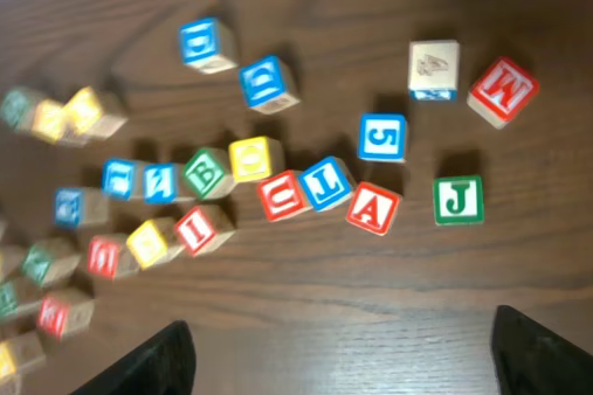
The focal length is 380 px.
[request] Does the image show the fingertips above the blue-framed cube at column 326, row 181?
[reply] no
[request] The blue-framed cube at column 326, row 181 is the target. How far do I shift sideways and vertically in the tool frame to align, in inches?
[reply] left: 0.2 in / down: 0.9 in
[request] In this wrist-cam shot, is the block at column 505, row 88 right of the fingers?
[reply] yes
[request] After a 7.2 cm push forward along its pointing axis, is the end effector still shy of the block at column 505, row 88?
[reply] yes
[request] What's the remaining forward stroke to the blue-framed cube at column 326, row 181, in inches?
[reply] 7.1 in
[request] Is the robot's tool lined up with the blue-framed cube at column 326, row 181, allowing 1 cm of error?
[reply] no
